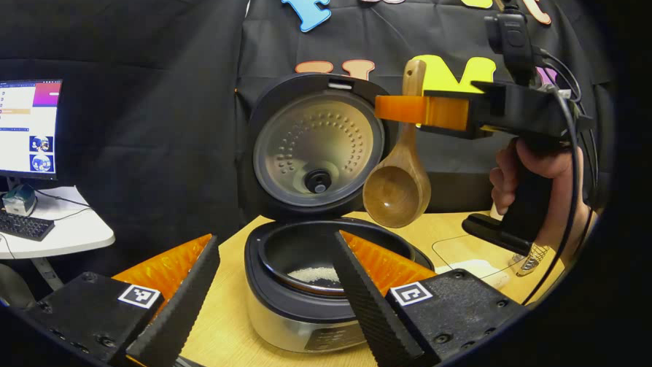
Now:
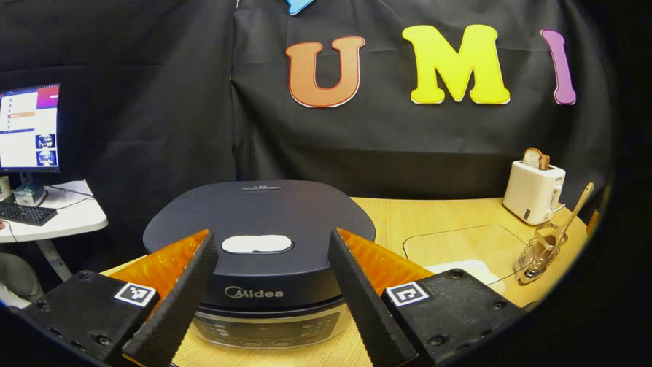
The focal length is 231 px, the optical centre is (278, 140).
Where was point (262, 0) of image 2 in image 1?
[273, 13]
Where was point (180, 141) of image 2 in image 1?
[181, 150]
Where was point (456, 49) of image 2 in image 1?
[458, 79]
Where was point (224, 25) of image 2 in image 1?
[232, 35]
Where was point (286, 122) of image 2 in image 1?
hidden
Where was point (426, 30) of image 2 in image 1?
[432, 59]
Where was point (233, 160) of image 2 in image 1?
[234, 173]
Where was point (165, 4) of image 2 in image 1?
[177, 6]
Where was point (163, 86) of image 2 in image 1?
[168, 92]
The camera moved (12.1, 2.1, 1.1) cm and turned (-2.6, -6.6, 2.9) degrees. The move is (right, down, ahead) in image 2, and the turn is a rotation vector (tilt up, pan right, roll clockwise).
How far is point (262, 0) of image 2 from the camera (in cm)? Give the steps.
In image 1: (273, 13)
Lens distortion: too large to triangulate
Depth by eye ≈ 92.5 cm
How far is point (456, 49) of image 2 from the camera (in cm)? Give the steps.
In image 1: (458, 79)
Lens distortion: too large to triangulate
Depth by eye ≈ 48.0 cm
